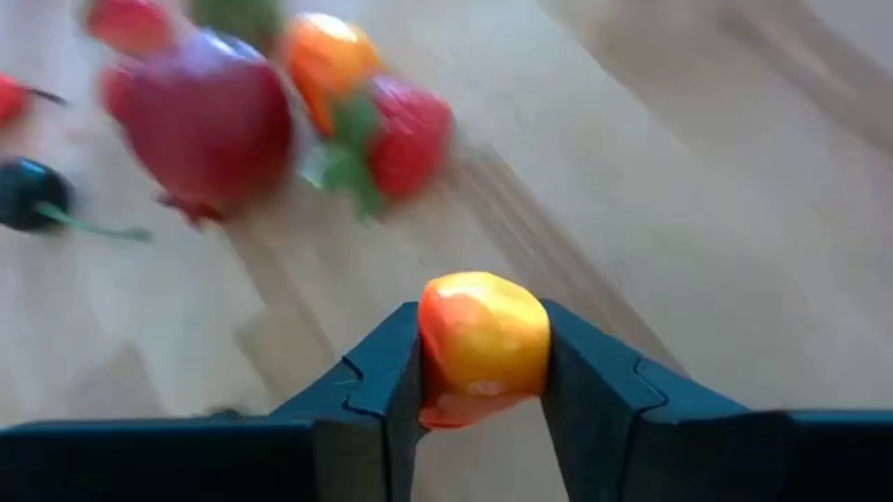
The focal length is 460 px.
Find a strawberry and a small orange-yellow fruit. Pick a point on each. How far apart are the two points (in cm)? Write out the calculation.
Strawberry: pixel (406, 138), depth ≈ 12.2 cm
Small orange-yellow fruit: pixel (482, 335), depth ≈ 8.6 cm
Gap across the image ≈ 4.9 cm
Depth gap = 12.2 − 8.6 = 3.6 cm
Straight-line distance = √(gap across the image² + depth gap²) = √(4.9² + 3.6²) = 6.1 cm
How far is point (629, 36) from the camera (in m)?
0.15
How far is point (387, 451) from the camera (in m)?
0.07
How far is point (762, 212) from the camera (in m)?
0.13
